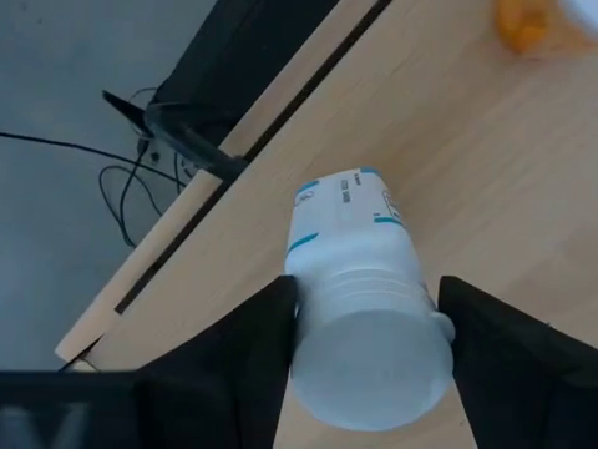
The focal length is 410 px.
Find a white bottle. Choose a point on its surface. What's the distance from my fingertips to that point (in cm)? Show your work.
Where the fingertips would meet: at (372, 299), depth ≈ 11.0 cm
White bottle: at (373, 354), depth ≈ 8.8 cm
Forward = object depth - fingertip depth = 8.8 - 11.0 = -2.2 cm
Right of the fingertips ≈ -0.2 cm
Down from the fingertips ≈ 0.8 cm
Total distance = √(forward² + right² + down²) = √((-2.2)² + (-0.2)² + 0.8²) = 2.3 cm
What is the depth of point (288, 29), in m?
0.61
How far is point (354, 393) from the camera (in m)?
0.09
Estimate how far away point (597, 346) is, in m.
0.18
